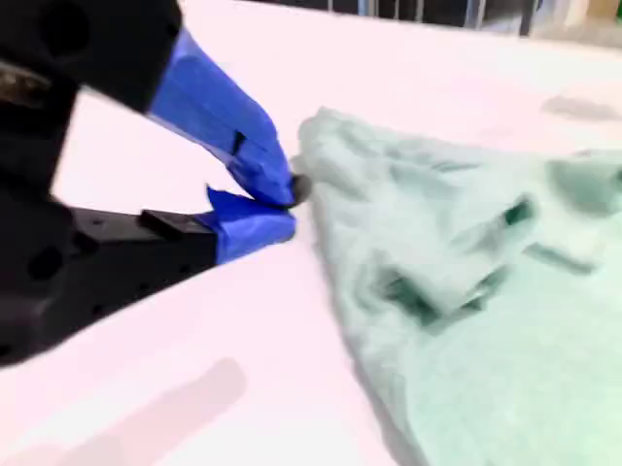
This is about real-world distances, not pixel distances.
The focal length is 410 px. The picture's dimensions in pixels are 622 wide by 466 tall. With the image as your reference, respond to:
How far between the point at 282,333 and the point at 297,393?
2.8 cm

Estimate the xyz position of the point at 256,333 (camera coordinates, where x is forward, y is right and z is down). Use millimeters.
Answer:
(163, -30, 47)

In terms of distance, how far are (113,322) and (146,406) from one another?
0.046m

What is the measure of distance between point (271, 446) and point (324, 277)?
0.081 m

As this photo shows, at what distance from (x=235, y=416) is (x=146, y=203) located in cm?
16.2

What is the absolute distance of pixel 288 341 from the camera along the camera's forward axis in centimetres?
16.0

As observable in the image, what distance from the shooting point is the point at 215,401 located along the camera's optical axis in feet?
0.451

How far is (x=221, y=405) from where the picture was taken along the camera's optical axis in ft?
0.447

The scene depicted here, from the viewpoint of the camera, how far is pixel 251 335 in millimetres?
162

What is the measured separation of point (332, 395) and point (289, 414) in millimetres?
15

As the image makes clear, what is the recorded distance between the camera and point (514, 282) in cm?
17.7

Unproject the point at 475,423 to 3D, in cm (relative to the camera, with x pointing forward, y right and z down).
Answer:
(12.9, 4.3, 6.6)

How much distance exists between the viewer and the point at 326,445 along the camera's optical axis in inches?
4.96

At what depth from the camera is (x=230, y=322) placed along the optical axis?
0.549ft

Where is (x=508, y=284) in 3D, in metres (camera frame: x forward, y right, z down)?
(0.176, 0.073, 0.028)

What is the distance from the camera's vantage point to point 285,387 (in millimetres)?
142

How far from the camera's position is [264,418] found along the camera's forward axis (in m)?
0.132

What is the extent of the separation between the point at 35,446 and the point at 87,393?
0.019 m
